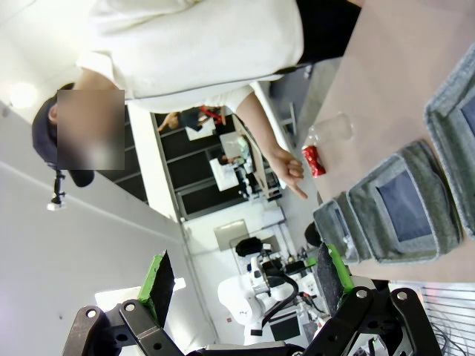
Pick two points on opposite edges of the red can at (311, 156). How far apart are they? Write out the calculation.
Physical size ≈ 11.7 cm
Opposite edges: (307, 146), (319, 175)
Size in pixels = √((319 - 307)² + (175 - 146)²) = 31 px
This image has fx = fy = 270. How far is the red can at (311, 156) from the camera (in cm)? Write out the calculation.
Depth = focal length · physical size / size in pixels = 270 · 11.7 / 31 = 101.9 cm
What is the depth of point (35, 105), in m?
3.181
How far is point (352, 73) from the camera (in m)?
0.598
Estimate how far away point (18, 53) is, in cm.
250.4
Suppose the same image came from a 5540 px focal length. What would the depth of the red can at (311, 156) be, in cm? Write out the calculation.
Depth = focal length · physical size / size in pixels = 5540 · 11.7 / 31 = 2090.9 cm
